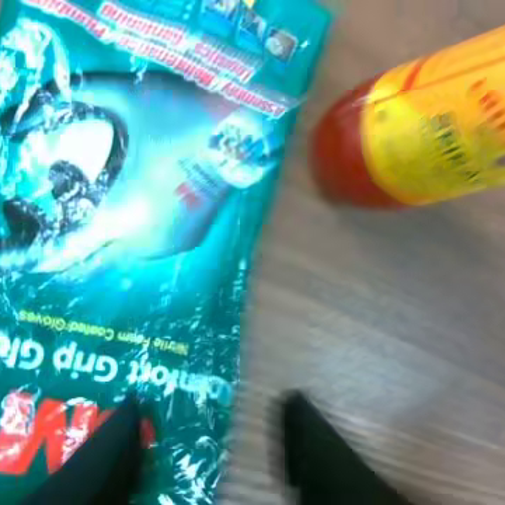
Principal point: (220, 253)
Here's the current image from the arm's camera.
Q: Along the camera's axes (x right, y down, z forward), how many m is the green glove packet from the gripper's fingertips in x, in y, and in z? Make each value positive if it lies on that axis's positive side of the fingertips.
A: (-0.048, -0.039, 0.083)
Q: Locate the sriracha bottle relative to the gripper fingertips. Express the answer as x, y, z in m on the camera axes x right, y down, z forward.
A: (0.083, -0.083, 0.051)
